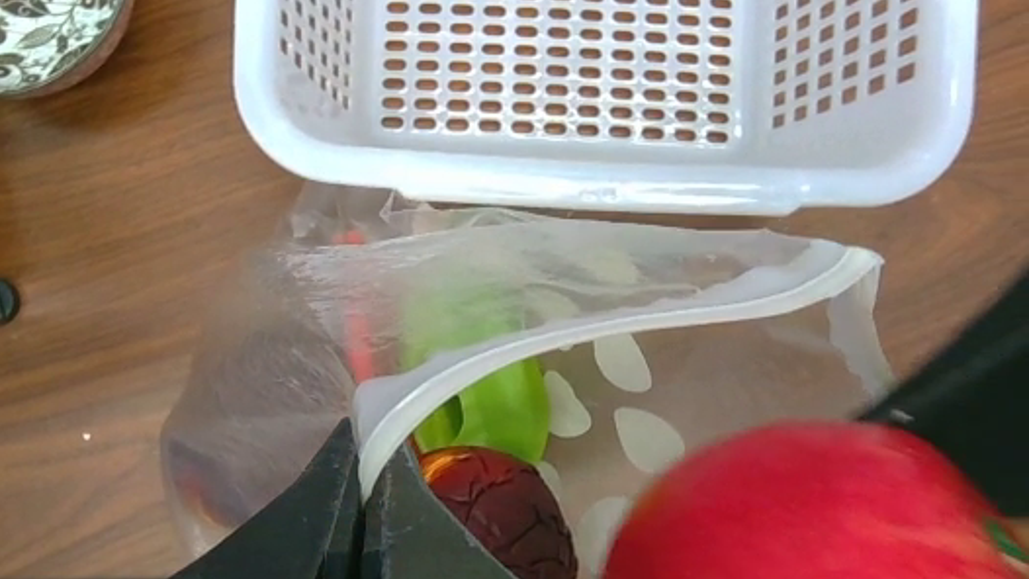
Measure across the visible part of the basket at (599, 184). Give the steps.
Real size ~ 26.3 cm
Edges: (235, 25), (979, 25)
Apparent size = 979 - 235 = 744 px
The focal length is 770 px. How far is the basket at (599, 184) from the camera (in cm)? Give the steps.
Depth = focal length * real size / apparent size = 770 * 26.3 / 744 = 27.2 cm
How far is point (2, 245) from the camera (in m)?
0.376
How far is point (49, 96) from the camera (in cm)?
37.8
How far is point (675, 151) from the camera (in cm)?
36.9
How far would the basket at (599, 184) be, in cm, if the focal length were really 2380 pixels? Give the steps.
Depth = focal length * real size / apparent size = 2380 * 26.3 / 744 = 84.1 cm
